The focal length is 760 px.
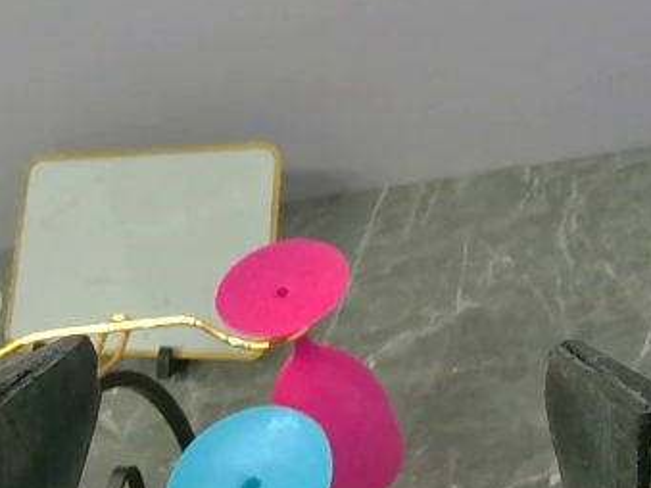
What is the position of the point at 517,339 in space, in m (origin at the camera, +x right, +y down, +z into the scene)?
(0.173, 0.086, 0.672)

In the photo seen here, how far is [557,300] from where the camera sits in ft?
2.270

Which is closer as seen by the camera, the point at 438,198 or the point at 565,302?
the point at 565,302

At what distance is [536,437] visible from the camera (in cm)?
59.7

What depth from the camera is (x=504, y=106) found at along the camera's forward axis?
2.579ft

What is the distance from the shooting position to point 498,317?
696 mm

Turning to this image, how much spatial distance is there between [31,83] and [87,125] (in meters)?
0.070

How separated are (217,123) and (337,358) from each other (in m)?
0.428

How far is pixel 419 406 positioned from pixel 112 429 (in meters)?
0.292

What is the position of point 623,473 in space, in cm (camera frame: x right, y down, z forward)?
(4.2, 3.2, 10.4)

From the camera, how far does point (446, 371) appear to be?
666mm

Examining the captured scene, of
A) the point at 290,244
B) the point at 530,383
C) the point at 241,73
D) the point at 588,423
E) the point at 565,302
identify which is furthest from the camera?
the point at 241,73

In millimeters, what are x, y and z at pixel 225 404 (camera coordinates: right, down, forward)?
(-93, 149, 702)

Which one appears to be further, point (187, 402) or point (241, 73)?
point (241, 73)

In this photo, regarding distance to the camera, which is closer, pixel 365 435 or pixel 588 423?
pixel 588 423

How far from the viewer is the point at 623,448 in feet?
0.342

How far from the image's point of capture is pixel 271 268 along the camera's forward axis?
0.432 m

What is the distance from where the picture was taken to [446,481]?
1.937 feet

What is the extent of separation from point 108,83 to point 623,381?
75.2 cm

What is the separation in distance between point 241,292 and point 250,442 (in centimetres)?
10.6

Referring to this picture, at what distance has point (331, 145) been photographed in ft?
2.736

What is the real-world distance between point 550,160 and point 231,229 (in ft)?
1.192

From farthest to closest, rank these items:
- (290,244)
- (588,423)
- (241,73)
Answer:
(241,73), (290,244), (588,423)
